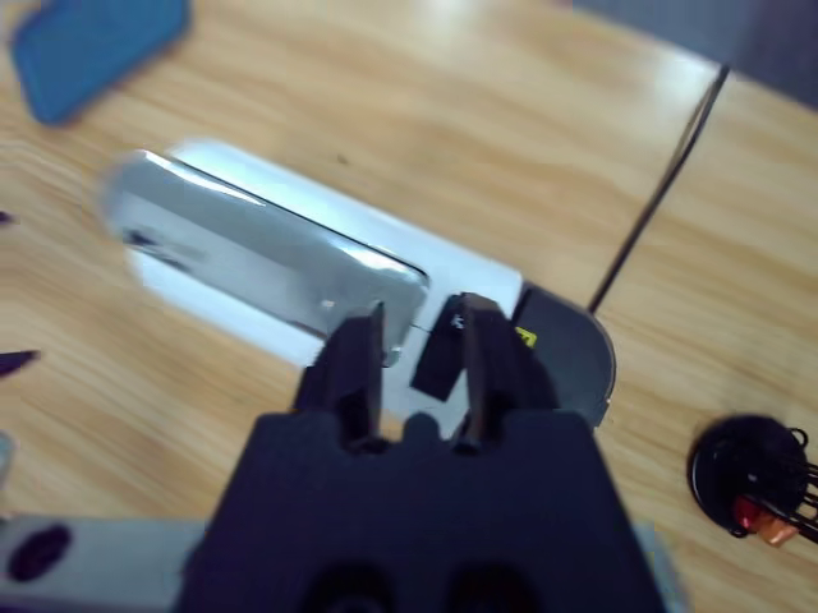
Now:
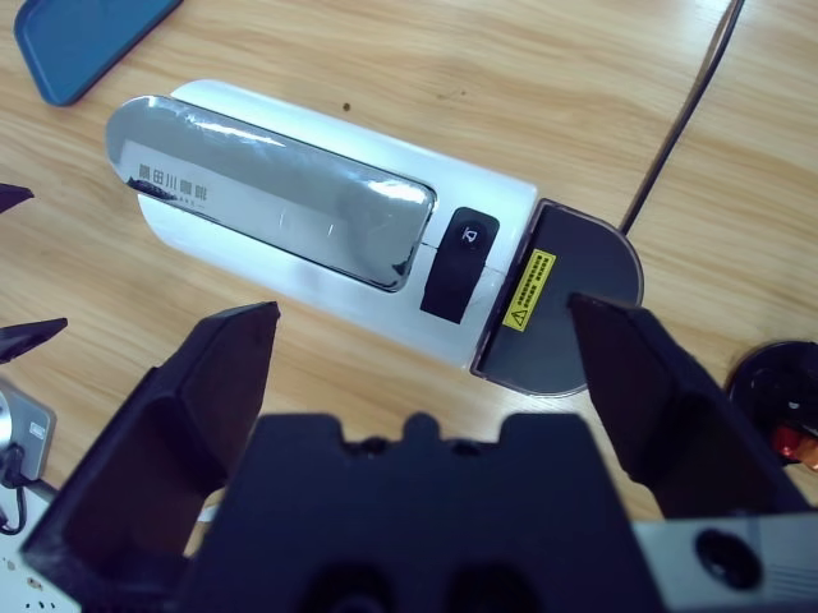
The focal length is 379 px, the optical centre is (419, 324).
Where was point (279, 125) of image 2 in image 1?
[282, 199]
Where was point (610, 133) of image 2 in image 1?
[588, 208]
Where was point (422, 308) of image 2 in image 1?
[412, 385]
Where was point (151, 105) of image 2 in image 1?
[155, 165]
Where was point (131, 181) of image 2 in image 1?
[125, 237]
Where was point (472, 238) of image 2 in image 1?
[461, 325]
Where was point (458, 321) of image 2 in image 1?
[444, 400]
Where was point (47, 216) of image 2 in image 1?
[24, 236]
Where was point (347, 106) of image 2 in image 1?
[343, 159]
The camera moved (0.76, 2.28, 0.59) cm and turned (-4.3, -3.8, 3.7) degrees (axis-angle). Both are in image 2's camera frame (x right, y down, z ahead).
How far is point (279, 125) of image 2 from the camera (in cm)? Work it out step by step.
In image 1: (282, 199)
Lens distortion: small
Corrected for the turn = (282, 199) rotated by (4.3, 3.8, -3.7) degrees = (298, 178)
Disparity in y = 178 - 125 = 53 px
Pixels from centre = 178 - 324 = -146 px
Depth = (focal length · move down - pixels from centre · move ahead) / disparity = (379 · 2.28 - (-146) · 0.59) / 53 = (864.12 - (-86.14)) / 53 = 950.26 / 53 = 17.9 cm
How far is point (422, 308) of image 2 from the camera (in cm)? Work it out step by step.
In image 1: (412, 385)
Lens distortion: small
Corrected for the turn = (412, 385) rotated by (4.3, 3.8, -3.7) degrees = (440, 356)
Disparity in y = 356 - 308 = 48 px
Pixels from centre = 356 - 324 = 32 px
Depth = (focal length · move down - pixels from centre · move ahead) / disparity = (379 · 2.28 - 32 · 0.59) / 48 = (864.12 - 18.88) / 48 = 845.24 / 48 = 17.6 cm
